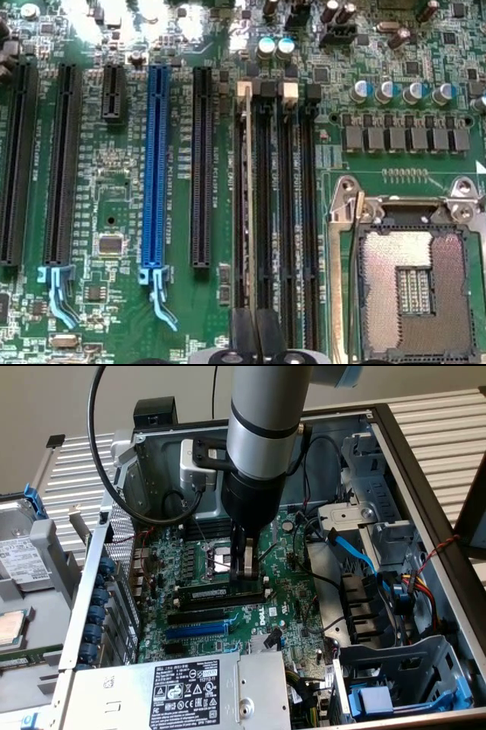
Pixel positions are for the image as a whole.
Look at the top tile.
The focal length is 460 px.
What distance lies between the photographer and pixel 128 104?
21.1cm

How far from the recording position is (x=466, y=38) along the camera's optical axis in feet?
0.767

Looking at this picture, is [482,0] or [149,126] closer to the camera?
[149,126]

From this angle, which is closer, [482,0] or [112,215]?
[112,215]

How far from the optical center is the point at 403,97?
0.225 meters

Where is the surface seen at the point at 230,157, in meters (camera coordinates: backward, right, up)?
(-0.212, -0.006, 0.012)

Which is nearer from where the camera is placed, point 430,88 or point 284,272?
point 284,272

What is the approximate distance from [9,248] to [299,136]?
5.37 inches

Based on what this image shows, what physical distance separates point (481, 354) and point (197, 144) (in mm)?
155

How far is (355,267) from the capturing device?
210mm

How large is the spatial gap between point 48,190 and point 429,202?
0.173 metres

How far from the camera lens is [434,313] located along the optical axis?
0.693 feet

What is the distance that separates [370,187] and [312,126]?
0.039 meters

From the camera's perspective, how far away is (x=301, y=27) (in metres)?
0.225

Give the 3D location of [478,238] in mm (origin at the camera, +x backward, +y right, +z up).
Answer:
(-219, 108, -26)

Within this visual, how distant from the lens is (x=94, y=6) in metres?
0.216

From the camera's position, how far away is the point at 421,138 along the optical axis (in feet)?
0.720

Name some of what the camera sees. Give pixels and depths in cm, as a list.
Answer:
- ram (245, 202): 20.9 cm
- processor socket (417, 290): 21.2 cm
- motherboard (103, 250): 20.0 cm
